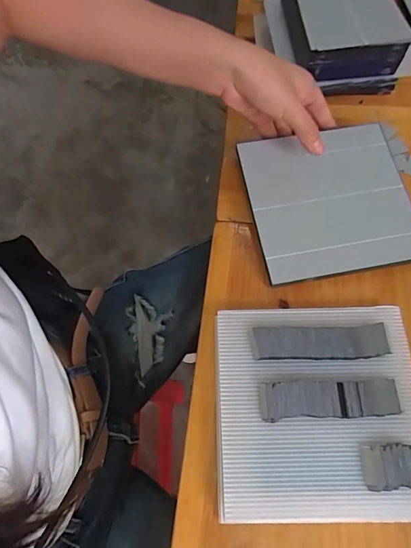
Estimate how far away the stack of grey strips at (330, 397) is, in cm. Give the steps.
Edges: (259, 402), (397, 394)
Physical size: about 10.9 cm
Size in the image = sqrt((397 - 259)^2 + (402 - 394)^2) = 138 px
Focal length: about 390 px
Distance = focal length * physical size / size in the image = 390 * 10.9 / 138 = 30.8 cm
